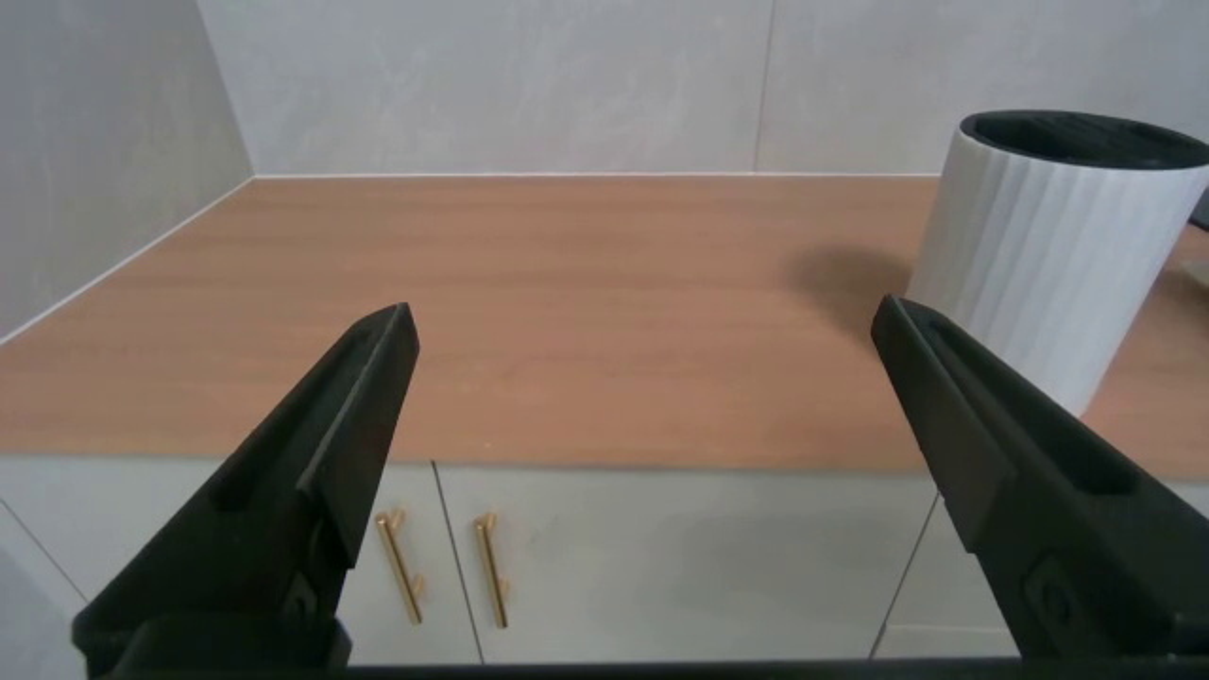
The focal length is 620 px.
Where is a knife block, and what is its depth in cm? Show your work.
Pixel: (1053, 238)
Endpoints: (943, 171), (1150, 284)
Apparent span = √((1150 − 943)² + (284 − 171)²) = 236 px
Physical span ≈ 14.5 cm
Depth = focal length × physical span / apparent span = 620 × 14.5 / 236 = 38.1 cm
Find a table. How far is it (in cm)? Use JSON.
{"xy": [565, 301], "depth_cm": 62.4}
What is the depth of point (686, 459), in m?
0.437
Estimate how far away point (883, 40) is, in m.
0.829
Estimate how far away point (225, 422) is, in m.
0.478
